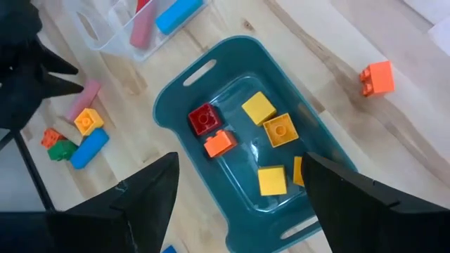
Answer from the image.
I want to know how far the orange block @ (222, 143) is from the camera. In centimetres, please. 28.1 centimetres
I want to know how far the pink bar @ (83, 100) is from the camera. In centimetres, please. 38.1 centimetres
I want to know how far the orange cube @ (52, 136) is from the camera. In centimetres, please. 38.8 centimetres
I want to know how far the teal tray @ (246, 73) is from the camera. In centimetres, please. 30.5 centimetres
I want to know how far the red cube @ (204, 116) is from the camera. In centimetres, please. 30.4 centimetres
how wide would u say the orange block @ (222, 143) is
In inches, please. 0.9 inches
